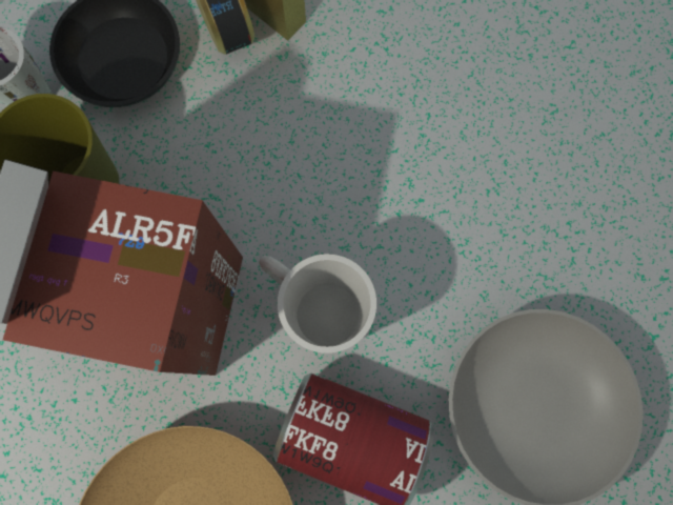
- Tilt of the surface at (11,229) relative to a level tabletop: 24 deg
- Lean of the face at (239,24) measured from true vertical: 25 deg
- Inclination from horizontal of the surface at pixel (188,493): 0 deg
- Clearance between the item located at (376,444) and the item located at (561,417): 15 mm
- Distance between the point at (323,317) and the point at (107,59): 320 mm
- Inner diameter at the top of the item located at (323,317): 65 mm
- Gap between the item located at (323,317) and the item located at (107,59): 191 mm
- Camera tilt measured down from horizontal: 79 deg
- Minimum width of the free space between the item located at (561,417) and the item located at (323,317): 80 mm
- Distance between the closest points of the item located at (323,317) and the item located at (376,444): 18 mm
